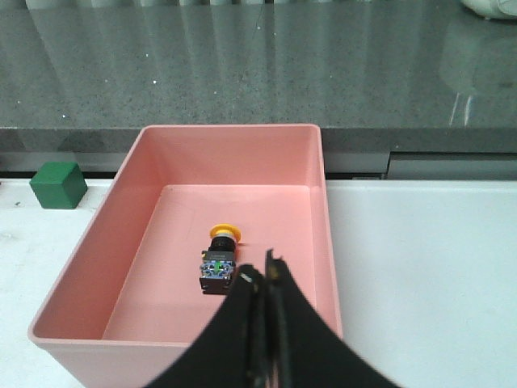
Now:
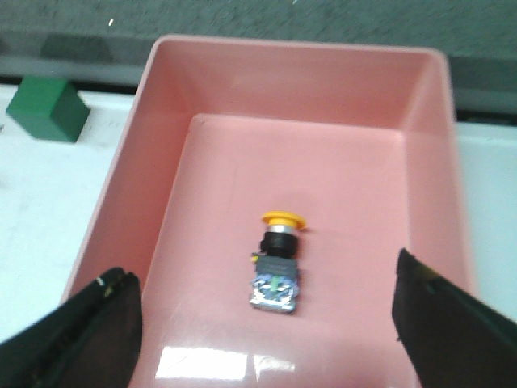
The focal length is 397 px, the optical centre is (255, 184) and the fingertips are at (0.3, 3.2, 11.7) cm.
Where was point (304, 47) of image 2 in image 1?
[236, 126]
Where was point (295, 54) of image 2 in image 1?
[231, 132]
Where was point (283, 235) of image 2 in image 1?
[224, 238]
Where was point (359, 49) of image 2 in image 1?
[269, 124]
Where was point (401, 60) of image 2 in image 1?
[294, 131]
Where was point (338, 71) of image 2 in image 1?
[259, 141]
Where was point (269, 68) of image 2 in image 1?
[216, 142]
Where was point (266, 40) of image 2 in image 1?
[214, 124]
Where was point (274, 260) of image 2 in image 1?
[217, 252]
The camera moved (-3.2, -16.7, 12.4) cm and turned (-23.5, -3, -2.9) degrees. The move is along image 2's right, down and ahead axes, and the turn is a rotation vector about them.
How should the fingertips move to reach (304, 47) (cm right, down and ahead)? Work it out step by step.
In image 1: (236, 126)
Lens distortion: small
Without the rotation = (236, 126) rotated by (23.5, 3, 2.9) degrees = (264, -63)
Disparity in y = -63 − 47 = -110 px
Pixels from centre = -63 − 184 = -247 px
Depth = (focal length × move down − pixels from centre × move ahead) ÷ disparity = (397 × (-16.7) − (-247) × 12.4) ÷ (-110) = (-6629.9 − (-3062.8)) ÷ (-110) = -3567.1 ÷ (-110) = 32.4 cm
Right of the camera = (x − centre x) × depth ÷ focal length = (304 − 255) × 32.4 ÷ 397 = 4.0 cm
Down from the camera = (y − centre y) × depth ÷ focal length = (47 − 184) × 32.4 ÷ 397 = -11.2 cm
From the fingertips = (right, down, depth) − fingertips = (4.0, -11.2, 32.4) − (0.3, 3.2, 11.7) = (3.7, -14.4, 20.7) cm
Would closing now pinch that exact spot? no
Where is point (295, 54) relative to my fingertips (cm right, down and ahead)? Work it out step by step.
In image 1: (231, 132)
Lens distortion: small
Without the rotation = (231, 132) rotated by (23.5, 3, 2.9) degrees = (258, -55)
Disparity in y = -55 − 54 = -109 px
Pixels from centre = -55 − 184 = -239 px
Depth = (focal length × move down − pixels from centre × move ahead) ÷ disparity = (397 × (-16.7) − (-239) × 12.4) ÷ (-109) = (-6629.9 − (-2963.6)) ÷ (-109) = -3666.3 ÷ (-109) = 33.6 cm
Right of the camera = (x − centre x) × depth ÷ focal length = (295 − 255) × 33.6 ÷ 397 = 3.4 cm
Down from the camera = (y − centre y) × depth ÷ focal length = (54 − 184) × 33.6 ÷ 397 = -11.0 cm
From the fingertips = (right, down, depth) − fingertips = (3.4, -11.0, 33.6) − (0.3, 3.2, 11.7) = (3.1, -14.2, 21.9) cm
Would closing now pinch that exact spot? no
